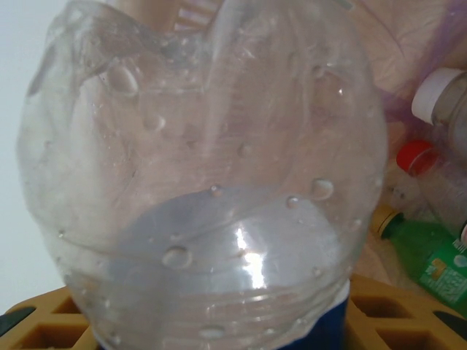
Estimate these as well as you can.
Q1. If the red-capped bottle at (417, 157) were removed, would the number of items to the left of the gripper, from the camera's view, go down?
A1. no

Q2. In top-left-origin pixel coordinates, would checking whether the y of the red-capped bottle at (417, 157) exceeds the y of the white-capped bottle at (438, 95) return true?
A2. yes

